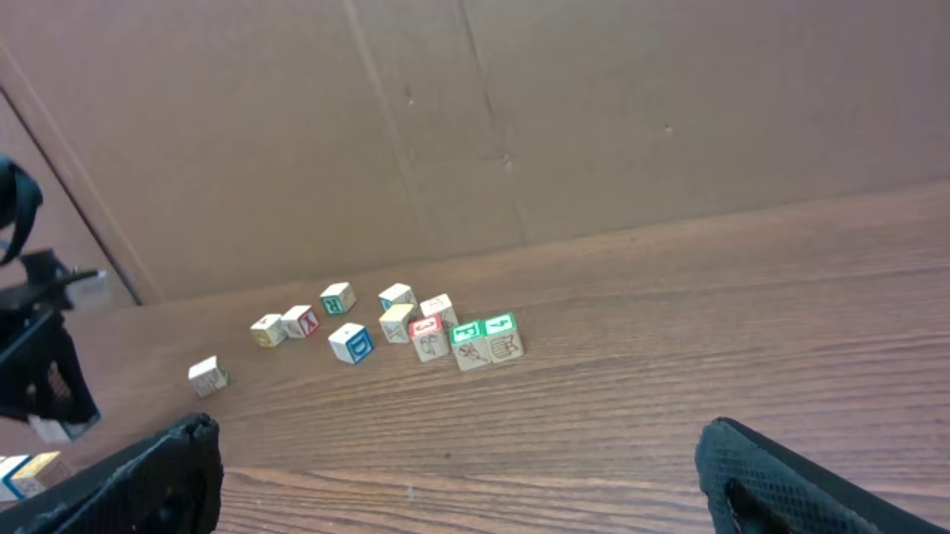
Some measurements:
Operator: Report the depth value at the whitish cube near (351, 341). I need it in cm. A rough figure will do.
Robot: 50 cm
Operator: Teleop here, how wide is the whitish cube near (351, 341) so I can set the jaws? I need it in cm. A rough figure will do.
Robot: 4 cm
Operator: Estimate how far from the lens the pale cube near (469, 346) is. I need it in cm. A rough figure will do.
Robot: 43 cm
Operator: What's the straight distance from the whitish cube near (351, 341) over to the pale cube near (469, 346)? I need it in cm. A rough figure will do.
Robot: 14 cm
